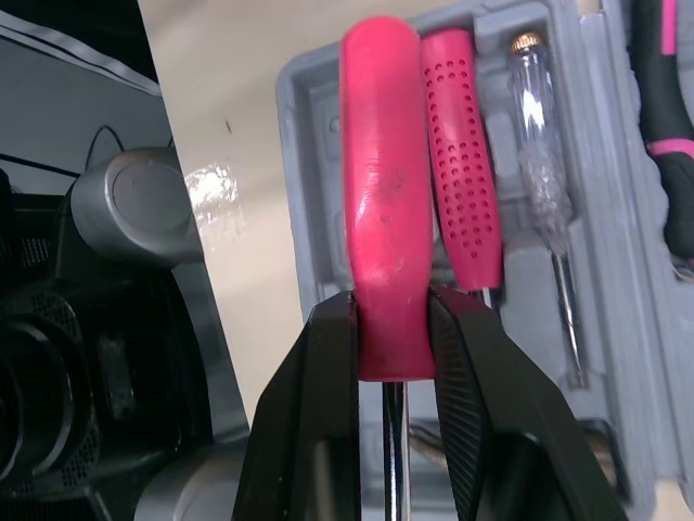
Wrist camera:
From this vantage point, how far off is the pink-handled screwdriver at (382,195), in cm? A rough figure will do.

approximately 9 centimeters

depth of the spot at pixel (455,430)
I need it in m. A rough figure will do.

approximately 0.07 meters

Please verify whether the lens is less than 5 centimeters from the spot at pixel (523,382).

no

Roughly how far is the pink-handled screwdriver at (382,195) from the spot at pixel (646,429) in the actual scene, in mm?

approximately 128 millimeters

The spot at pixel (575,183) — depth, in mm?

approximately 153 millimeters

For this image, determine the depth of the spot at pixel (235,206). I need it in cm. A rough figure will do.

approximately 22 centimeters

